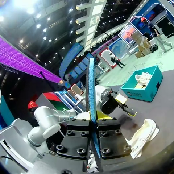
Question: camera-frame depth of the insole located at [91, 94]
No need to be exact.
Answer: From the viewpoint of this photo, the insole located at [91, 94] is 10 centimeters away.

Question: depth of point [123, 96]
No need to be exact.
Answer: From the viewpoint of this photo, point [123, 96] is 88 centimeters away.

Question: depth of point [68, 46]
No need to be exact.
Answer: From the viewpoint of this photo, point [68, 46] is 690 centimeters away.

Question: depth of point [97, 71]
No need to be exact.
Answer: From the viewpoint of this photo, point [97, 71] is 803 centimeters away.

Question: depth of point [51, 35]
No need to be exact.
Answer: From the viewpoint of this photo, point [51, 35] is 460 centimeters away.

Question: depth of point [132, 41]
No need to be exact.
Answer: From the viewpoint of this photo, point [132, 41] is 551 centimeters away.

